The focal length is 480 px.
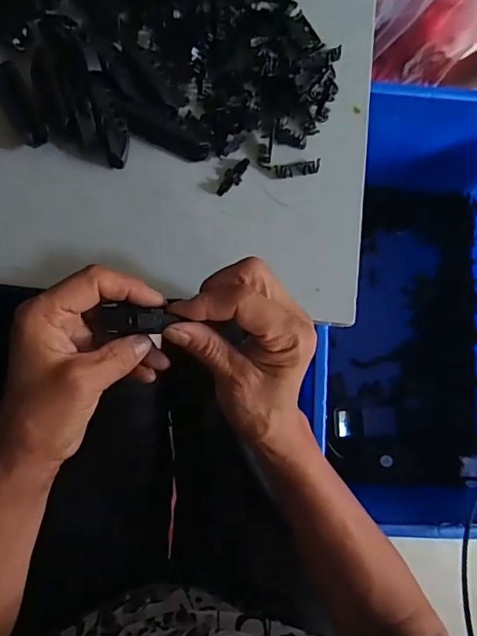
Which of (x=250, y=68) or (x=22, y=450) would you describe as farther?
(x=250, y=68)

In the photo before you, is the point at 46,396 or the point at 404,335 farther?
the point at 404,335

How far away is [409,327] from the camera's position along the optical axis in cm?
96.3

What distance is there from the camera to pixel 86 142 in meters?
0.36

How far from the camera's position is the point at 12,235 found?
35.4 cm

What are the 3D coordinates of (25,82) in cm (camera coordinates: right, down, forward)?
(-16.0, -17.7, 35.6)

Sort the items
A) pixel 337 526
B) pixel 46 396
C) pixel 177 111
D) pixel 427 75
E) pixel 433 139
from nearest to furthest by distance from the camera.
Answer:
pixel 46 396
pixel 337 526
pixel 177 111
pixel 433 139
pixel 427 75

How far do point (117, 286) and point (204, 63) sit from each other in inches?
8.42

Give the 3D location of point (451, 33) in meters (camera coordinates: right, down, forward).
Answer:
(0.373, -0.502, 0.903)

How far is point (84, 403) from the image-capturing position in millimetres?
254

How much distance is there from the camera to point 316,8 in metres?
0.41

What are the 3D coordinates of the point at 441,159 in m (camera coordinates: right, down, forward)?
(0.329, -0.258, 0.824)

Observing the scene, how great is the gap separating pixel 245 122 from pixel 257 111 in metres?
0.01

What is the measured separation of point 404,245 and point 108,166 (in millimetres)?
734

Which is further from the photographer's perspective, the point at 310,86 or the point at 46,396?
the point at 310,86

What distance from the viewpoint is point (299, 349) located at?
27.6cm

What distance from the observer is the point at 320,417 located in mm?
612

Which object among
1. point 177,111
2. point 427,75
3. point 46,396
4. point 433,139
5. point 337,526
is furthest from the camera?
point 427,75

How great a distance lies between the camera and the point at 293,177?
1.272 feet

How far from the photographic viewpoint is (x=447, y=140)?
0.79 metres

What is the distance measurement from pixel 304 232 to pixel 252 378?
0.15m

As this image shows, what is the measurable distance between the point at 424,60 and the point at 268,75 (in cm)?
63.9

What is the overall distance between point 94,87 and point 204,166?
0.10m
